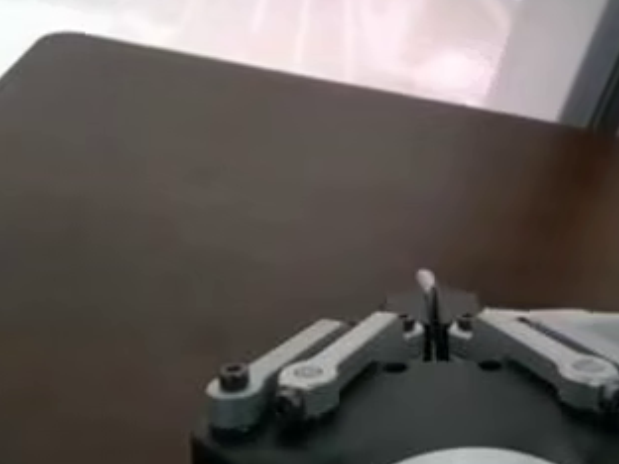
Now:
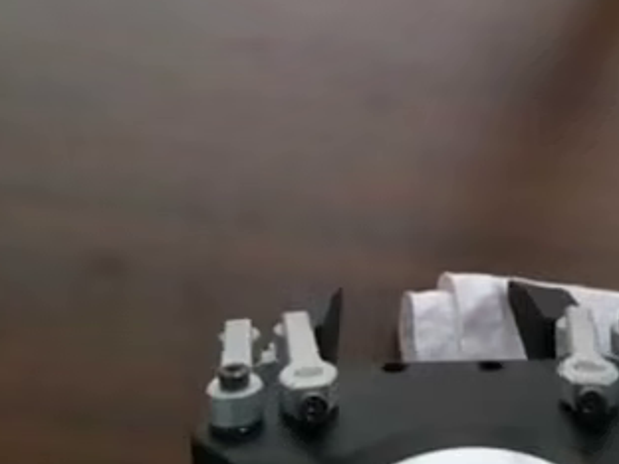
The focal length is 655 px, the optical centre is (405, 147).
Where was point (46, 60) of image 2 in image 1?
out of view
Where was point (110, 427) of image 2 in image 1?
out of view
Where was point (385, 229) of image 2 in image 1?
out of view
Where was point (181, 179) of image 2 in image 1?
out of view
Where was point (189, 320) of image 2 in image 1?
out of view
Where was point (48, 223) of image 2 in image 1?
out of view
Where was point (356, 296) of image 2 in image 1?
out of view
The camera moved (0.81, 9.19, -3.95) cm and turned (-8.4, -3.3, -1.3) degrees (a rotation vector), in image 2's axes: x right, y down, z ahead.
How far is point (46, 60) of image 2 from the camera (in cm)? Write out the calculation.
Match in image 1: out of view, so can't triangulate
Estimated depth ≈ 30.5 cm
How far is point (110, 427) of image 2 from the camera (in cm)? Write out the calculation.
Match in image 1: out of view, so can't triangulate
Estimated depth ≈ 18.9 cm
